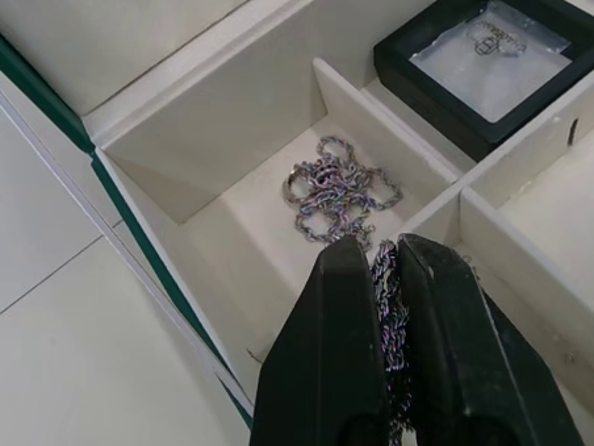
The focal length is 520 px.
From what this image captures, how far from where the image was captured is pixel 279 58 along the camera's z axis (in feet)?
0.586

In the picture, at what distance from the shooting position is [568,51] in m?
0.186

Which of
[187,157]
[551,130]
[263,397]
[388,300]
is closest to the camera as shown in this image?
[263,397]

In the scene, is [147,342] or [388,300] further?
[147,342]

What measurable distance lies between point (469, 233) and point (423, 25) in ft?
0.296

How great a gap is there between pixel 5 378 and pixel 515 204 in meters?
0.206

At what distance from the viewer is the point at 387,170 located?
0.624 ft

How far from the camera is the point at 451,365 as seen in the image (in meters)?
0.061

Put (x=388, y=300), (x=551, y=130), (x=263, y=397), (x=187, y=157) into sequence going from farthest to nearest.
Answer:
(x=187, y=157), (x=551, y=130), (x=388, y=300), (x=263, y=397)

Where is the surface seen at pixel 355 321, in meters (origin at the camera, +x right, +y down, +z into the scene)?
(0.008, 0.013, 0.069)

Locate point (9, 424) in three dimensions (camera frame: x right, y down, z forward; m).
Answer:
(-0.108, 0.075, 0.203)

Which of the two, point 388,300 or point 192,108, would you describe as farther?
point 192,108

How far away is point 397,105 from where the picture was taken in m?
0.206

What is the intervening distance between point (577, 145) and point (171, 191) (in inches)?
5.82

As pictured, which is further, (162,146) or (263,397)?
(162,146)

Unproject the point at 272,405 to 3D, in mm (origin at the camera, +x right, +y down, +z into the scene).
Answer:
(-3, 22, 63)

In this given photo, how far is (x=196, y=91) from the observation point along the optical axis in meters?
0.169

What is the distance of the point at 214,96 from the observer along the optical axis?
0.174 m

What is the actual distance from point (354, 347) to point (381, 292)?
23 mm

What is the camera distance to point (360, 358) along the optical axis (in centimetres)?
6.4

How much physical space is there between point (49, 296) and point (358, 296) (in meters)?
0.186

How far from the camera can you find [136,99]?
0.173 metres

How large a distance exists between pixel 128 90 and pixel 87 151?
2.5 centimetres
